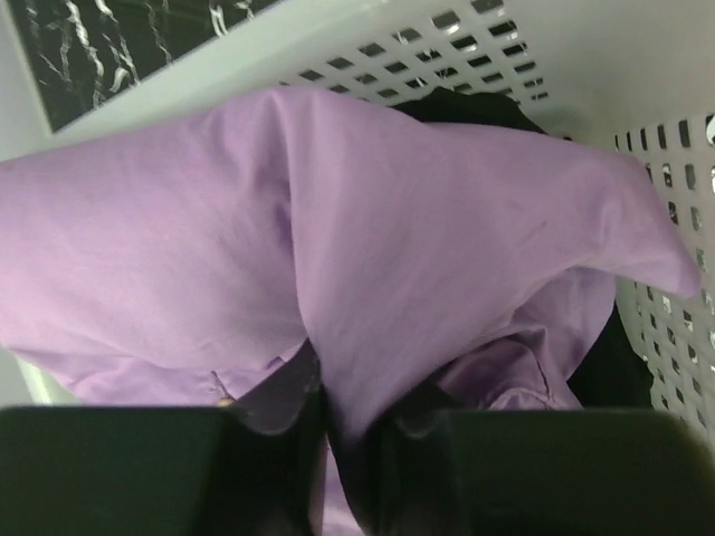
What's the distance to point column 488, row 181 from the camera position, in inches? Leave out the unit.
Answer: 4.1
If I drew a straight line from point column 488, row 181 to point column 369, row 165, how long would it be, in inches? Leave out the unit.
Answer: 1.1
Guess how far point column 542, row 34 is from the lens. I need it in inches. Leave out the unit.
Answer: 4.4
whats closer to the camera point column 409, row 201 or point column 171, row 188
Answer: point column 409, row 201
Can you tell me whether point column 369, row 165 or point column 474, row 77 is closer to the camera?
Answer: point column 369, row 165
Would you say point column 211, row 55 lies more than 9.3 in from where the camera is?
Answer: no
